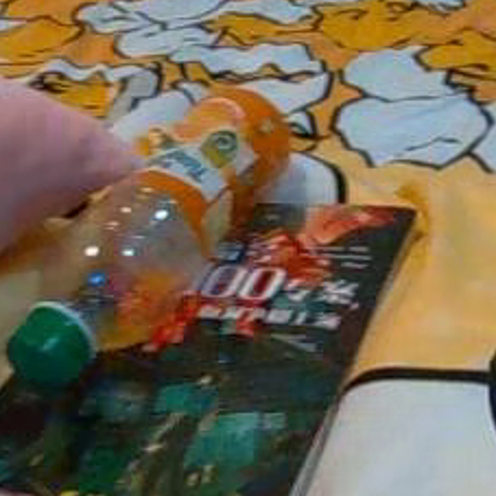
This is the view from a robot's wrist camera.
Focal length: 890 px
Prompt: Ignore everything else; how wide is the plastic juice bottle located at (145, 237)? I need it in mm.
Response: 52

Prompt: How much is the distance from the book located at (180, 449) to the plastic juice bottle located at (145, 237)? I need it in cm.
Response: 9.6

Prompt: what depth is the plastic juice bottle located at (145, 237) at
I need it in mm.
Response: 368

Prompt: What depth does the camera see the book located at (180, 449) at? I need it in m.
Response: 0.312

